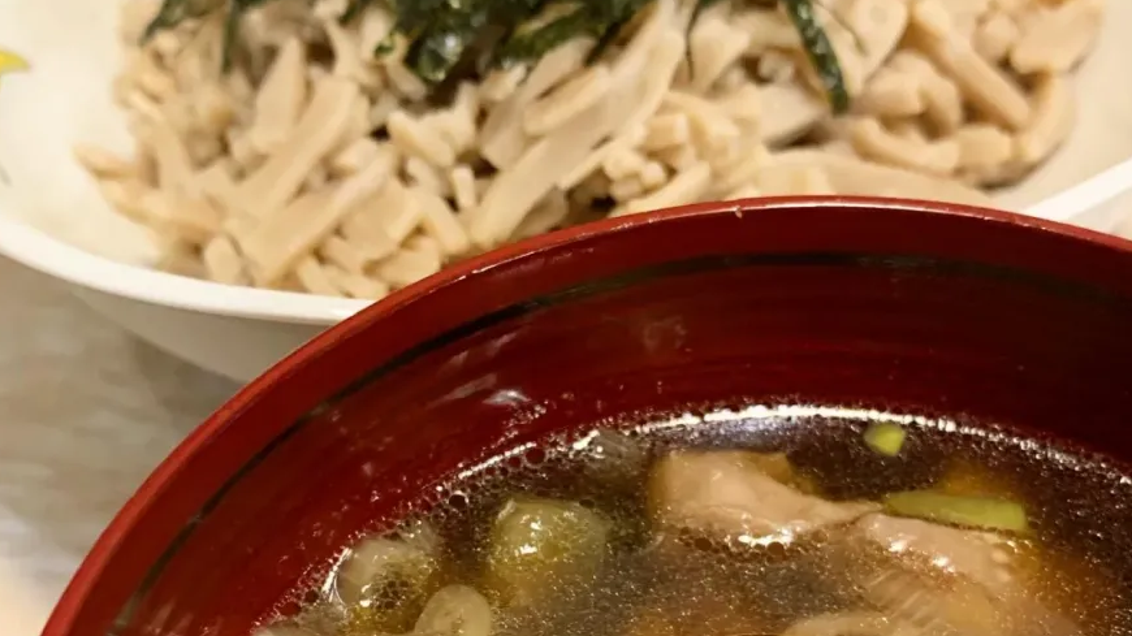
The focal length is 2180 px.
<question>how long is the pile of soba noodle at pixel x=575, y=117 actually, not in the image
(in cm) Leave out the unit.</question>
<answer>13.2</answer>
